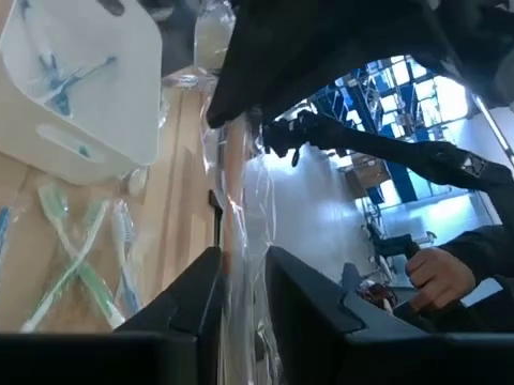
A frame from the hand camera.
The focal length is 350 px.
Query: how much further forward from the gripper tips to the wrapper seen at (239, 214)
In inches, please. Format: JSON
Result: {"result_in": 0.4}
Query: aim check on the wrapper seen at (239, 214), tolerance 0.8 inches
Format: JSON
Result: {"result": true}
